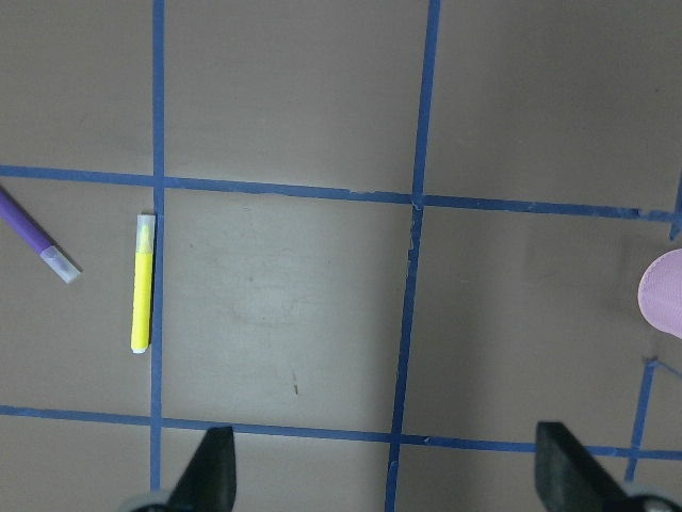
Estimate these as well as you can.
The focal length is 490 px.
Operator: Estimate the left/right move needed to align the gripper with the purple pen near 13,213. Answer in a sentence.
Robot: The lateral offset of the purple pen near 13,213 from the gripper fingertips is 322 millimetres to the left.
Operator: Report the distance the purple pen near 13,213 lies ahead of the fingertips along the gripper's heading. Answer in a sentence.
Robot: Along the tool axis, the purple pen near 13,213 sits beyond the tool tip by 304 millimetres.
